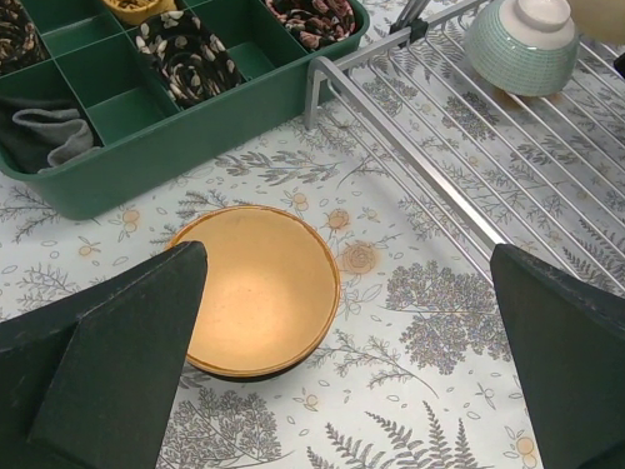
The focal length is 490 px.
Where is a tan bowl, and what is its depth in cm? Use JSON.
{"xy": [271, 288], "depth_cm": 35.4}
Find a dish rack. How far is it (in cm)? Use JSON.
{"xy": [575, 175], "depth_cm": 47.2}
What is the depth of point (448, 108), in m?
0.495
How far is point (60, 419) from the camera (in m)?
0.077
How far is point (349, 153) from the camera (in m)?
0.454
